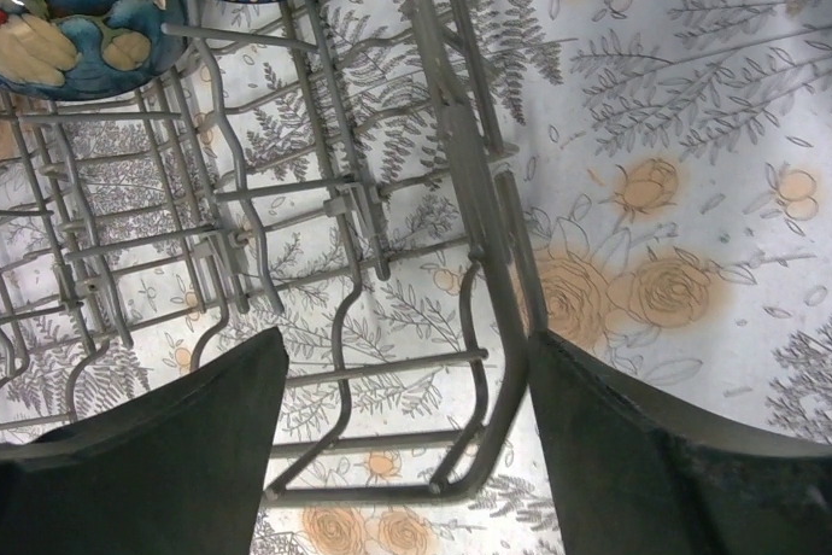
**what's the forward distance to the patterned bowl at pixel (59, 40) from the fingertips along the gripper's axis
[A] 0.10 m [B] 0.05 m [C] 0.02 m**
[A]

**How far sideways must you move the gripper to be aligned with the patterned bowl at pixel (59, 40)?
[A] right: 0.12 m [B] left: 0.12 m**
[B]

